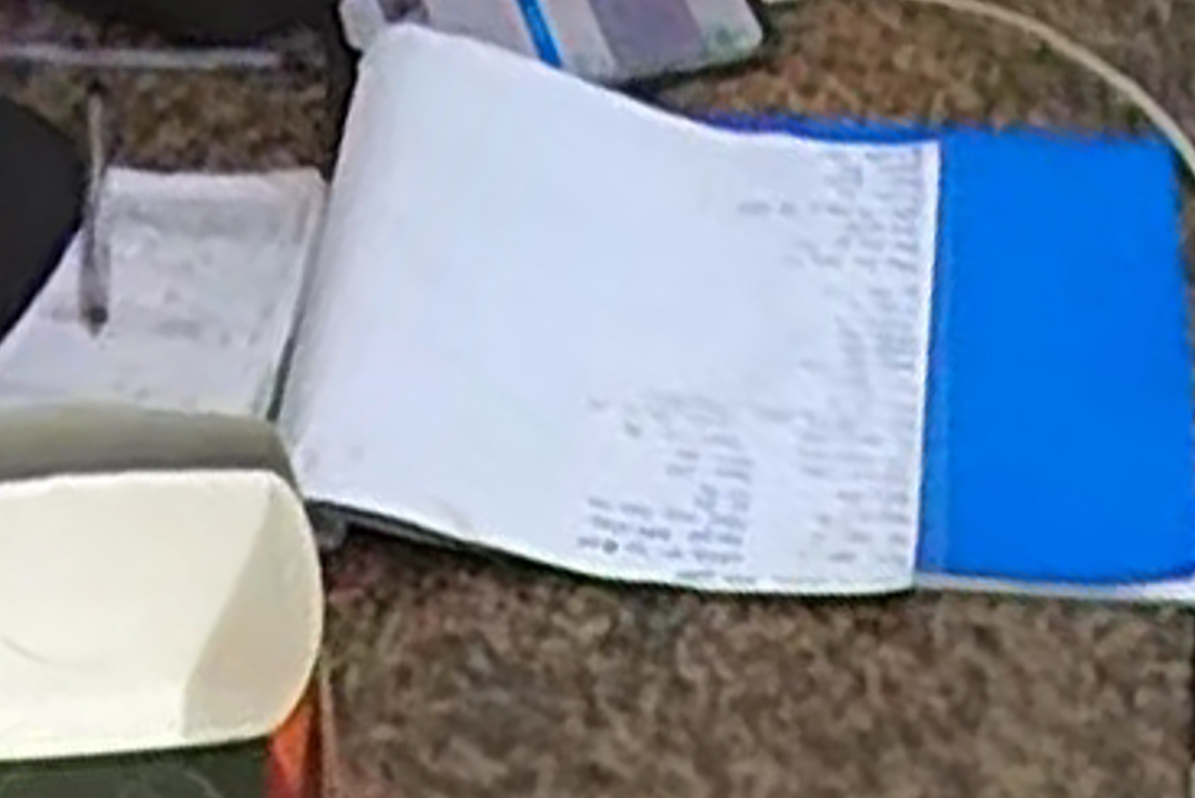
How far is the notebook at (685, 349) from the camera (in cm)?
80.9
